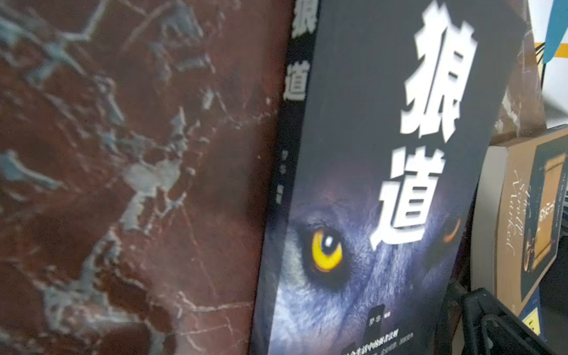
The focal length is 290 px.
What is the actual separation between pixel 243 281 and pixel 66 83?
0.077m

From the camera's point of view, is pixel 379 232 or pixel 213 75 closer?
pixel 213 75

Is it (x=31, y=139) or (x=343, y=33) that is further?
(x=343, y=33)

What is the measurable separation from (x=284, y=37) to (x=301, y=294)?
84 mm

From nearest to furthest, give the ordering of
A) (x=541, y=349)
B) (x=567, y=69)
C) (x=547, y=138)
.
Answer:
1. (x=541, y=349)
2. (x=547, y=138)
3. (x=567, y=69)

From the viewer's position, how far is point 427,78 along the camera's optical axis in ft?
0.425

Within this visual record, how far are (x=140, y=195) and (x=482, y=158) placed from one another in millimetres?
187

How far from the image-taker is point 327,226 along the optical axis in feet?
0.355

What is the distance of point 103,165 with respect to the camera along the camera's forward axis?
7.1 centimetres

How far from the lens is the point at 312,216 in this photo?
0.336 feet

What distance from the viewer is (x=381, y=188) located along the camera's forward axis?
4.89 inches

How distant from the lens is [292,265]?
101 millimetres

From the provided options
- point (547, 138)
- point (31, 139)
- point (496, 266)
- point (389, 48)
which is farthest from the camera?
point (547, 138)

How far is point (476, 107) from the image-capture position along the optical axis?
0.162 m

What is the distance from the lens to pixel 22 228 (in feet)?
0.206

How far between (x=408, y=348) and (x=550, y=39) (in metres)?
0.273

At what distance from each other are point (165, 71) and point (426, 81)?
0.104 m

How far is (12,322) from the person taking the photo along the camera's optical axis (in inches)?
2.52

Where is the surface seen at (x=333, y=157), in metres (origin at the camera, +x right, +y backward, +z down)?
(0.017, -0.103, -0.006)

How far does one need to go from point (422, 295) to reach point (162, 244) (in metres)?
0.155

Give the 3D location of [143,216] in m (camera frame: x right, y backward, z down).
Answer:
(-0.040, -0.079, 0.010)

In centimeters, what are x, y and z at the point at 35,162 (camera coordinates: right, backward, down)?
(-5.5, -6.3, -0.3)

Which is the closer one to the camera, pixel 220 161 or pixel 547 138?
pixel 220 161
